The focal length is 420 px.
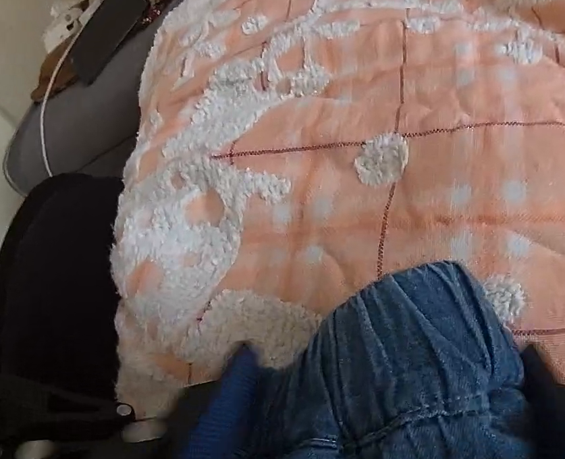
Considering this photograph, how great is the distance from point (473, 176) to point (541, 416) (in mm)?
92

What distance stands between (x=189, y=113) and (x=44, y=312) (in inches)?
5.72

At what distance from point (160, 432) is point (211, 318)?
8.4 cm

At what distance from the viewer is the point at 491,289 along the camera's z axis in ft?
0.391

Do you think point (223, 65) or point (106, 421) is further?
point (223, 65)

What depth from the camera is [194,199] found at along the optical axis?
0.196 m

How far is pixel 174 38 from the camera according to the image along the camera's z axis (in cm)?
30.5

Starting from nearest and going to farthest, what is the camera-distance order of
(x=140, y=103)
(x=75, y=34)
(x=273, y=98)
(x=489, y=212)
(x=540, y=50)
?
(x=489, y=212), (x=540, y=50), (x=273, y=98), (x=140, y=103), (x=75, y=34)

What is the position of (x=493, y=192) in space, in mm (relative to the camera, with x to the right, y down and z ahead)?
(73, -14, 131)

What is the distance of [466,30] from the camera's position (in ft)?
0.568

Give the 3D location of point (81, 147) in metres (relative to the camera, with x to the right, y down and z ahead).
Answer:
(-0.303, -0.119, 0.555)

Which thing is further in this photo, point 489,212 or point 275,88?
point 275,88

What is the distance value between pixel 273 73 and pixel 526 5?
144mm

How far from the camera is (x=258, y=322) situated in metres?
0.158

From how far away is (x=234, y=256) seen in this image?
0.596ft

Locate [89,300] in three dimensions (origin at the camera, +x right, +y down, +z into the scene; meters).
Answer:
(-0.115, 0.039, 0.223)

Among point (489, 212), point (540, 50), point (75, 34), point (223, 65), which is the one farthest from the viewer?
point (75, 34)

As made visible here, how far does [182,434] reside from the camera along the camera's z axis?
8.0 centimetres

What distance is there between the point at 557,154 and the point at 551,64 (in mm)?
56

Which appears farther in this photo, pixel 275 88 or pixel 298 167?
pixel 275 88

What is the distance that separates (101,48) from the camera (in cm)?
53.0

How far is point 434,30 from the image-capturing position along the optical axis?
0.178 metres
